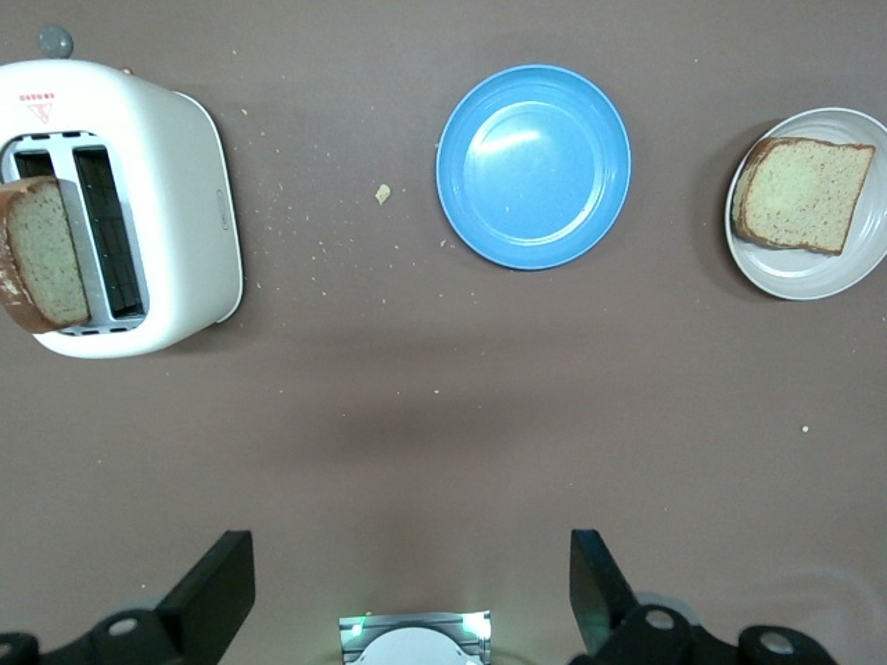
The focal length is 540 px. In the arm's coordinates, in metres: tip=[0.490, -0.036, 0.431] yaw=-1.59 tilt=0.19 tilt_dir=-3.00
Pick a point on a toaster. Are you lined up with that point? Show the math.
Toaster: at (130, 146)
Spot straight below the gripper: (425, 287)
Error right in the picture ≈ -0.211 m
Error up in the picture ≈ 0.140 m
Picture right, in the arm's axes = (cos(yaw), sin(yaw)) = (cos(-1.59), sin(-1.59)) = (-0.019, -1.000)
Picture up, in the arm's axes = (-sin(yaw), cos(yaw)) = (1.000, -0.019)
Move = error right · picture right + error up · picture up = -0.211 · (-0.019, -1.000) + 0.140 · (1.000, -0.019) = (0.144, 0.208) m
Goal = tip + move = (0.490, -0.036) + (0.144, 0.208) = (0.634, 0.172) m
Distance to move = √(0.144² + 0.208²) = 0.253 m
Lined up (within 0.02 m)? 0.253 ≥ 0.02, so no
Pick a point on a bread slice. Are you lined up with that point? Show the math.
Bread slice: at (42, 284)
Spot straight below the gripper: (425, 287)
Error right in the picture ≈ -0.262 m
Error up in the picture ≈ 0.047 m
Picture right, in the arm's axes = (cos(yaw), sin(yaw)) = (cos(-1.59), sin(-1.59)) = (-0.019, -1.000)
Picture up, in the arm's axes = (-sin(yaw), cos(yaw)) = (1.000, -0.019)
Move = error right · picture right + error up · picture up = -0.262 · (-0.019, -1.000) + 0.047 · (1.000, -0.019) = (0.052, 0.261) m
Goal = tip + move = (0.490, -0.036) + (0.052, 0.261) = (0.542, 0.225) m
Distance to move = √(0.052² + 0.261²) = 0.266 m
Lined up (within 0.02 m)? 0.266 ≥ 0.02, so no
